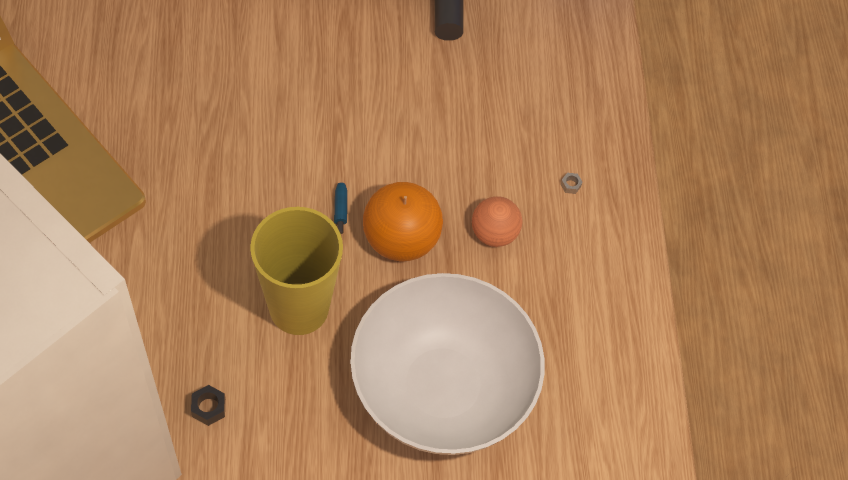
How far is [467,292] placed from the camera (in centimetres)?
109.9

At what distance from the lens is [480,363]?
1105 millimetres

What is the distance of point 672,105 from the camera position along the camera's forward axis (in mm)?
2057

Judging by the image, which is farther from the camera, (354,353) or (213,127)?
(213,127)

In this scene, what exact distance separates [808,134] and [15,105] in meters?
1.276

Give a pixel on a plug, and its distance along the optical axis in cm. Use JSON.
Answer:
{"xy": [340, 206], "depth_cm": 115.8}

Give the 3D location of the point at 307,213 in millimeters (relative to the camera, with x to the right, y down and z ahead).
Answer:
(-90, -20, 1044)

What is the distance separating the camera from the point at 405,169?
119.2cm

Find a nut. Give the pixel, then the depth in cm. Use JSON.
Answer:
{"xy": [203, 396], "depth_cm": 107.2}

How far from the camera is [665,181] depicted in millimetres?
1992

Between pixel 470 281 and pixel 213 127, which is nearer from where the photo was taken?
pixel 470 281

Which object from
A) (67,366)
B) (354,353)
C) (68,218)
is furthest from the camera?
(68,218)

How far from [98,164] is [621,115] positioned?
46.6 cm

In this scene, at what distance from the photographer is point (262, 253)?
1055 millimetres

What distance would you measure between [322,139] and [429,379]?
246 mm

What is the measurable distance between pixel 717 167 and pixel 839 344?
1.035 ft

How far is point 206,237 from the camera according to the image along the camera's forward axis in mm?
1148

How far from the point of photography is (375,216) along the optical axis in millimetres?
1108

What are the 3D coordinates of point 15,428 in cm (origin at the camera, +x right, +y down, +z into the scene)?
(-23.1, 10.6, 76.6)
